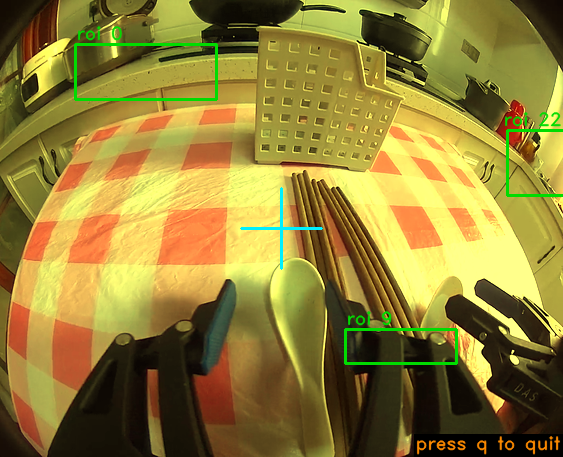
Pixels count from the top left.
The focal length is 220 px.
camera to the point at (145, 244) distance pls roughly 0.159 m
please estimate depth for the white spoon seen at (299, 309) roughly 0.132 m
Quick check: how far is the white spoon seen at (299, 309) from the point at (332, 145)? roughly 0.172 m
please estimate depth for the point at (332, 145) roughly 0.216 m
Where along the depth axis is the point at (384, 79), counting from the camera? roughly 0.188 m
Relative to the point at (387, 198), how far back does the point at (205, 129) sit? roughly 0.052 m
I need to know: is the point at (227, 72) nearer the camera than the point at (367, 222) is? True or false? false
